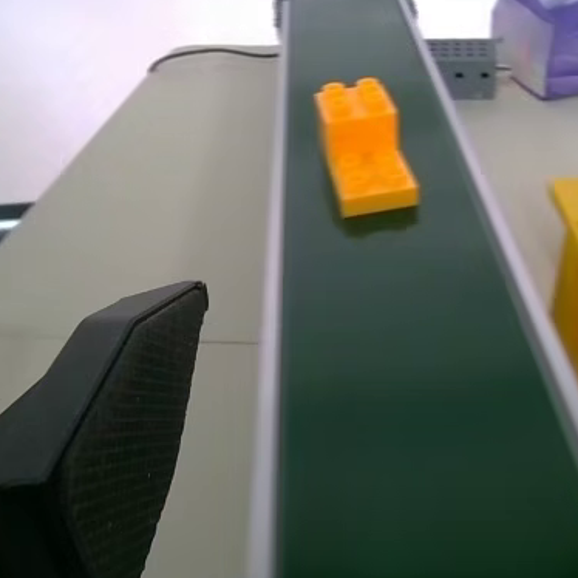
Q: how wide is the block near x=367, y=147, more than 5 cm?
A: no
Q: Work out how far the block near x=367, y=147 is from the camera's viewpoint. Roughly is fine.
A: 26 cm
